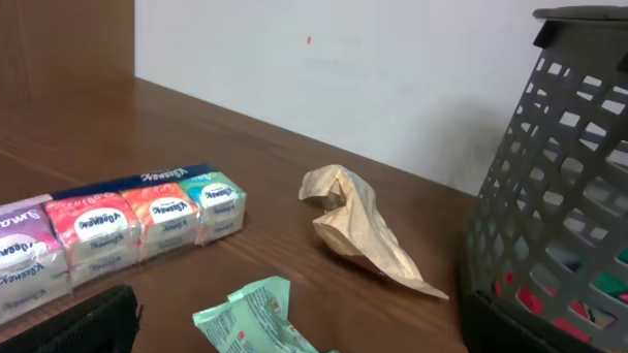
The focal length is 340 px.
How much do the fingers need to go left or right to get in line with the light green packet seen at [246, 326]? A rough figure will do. 4 centimetres to the left
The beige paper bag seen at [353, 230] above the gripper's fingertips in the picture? yes
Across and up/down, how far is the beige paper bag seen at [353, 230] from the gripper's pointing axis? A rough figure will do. 6 centimetres to the right, 12 centimetres down
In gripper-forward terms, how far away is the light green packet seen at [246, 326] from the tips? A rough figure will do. 10 centimetres
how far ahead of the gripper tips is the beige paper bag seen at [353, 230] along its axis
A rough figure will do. 22 centimetres
